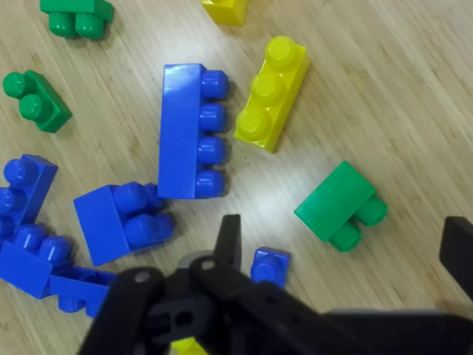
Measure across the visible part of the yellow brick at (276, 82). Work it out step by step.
True size ≈ 9.1 cm
Edge pixels: (252, 144), (293, 42)
Size in pixels = √((293 - 252)² + (144 - 42)²) = 110 px
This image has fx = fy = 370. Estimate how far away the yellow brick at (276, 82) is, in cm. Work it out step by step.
Depth = focal length × true size / size in pixels = 370 × 9.1 / 110 = 30.6 cm
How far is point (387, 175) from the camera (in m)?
0.34
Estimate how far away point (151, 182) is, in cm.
38.7
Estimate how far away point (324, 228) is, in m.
0.32
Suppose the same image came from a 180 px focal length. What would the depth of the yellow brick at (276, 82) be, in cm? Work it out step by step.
Depth = focal length × true size / size in pixels = 180 × 9.1 / 110 = 14.9 cm
